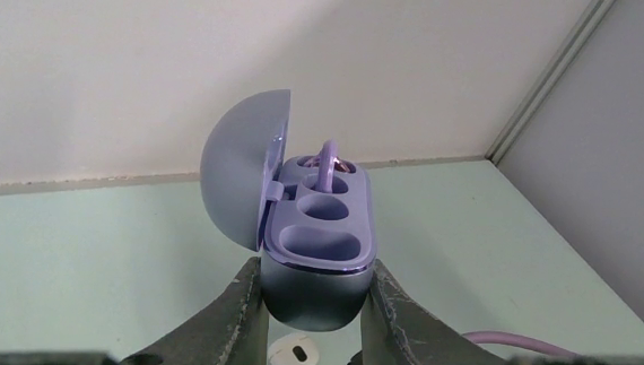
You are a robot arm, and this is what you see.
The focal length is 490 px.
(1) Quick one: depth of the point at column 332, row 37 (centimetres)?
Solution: roughly 67.1 cm
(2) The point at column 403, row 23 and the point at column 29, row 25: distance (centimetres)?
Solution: roughly 47.0 cm
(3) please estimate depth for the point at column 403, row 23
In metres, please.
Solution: roughly 0.711 m
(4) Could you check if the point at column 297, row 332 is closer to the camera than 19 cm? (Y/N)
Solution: Y
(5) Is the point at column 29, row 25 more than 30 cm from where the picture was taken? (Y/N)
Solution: Y
